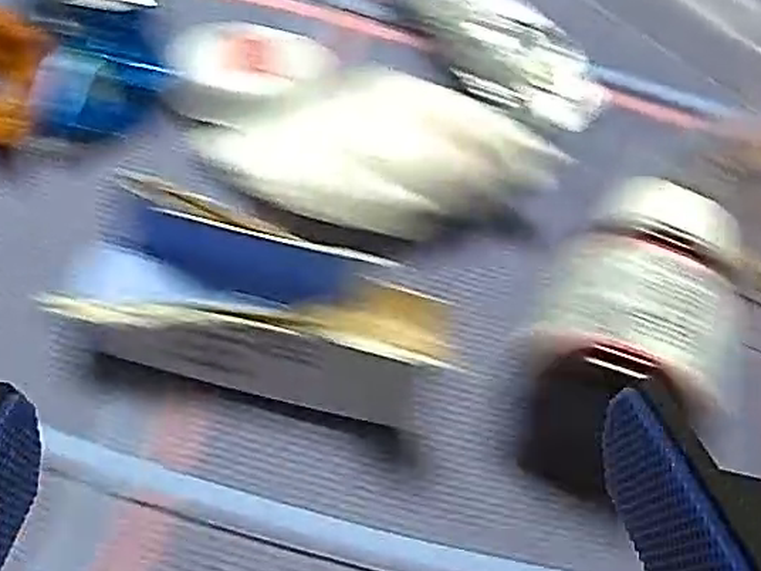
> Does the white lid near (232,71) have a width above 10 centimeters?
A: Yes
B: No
B: No
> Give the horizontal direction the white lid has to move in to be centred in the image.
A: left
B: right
B: right
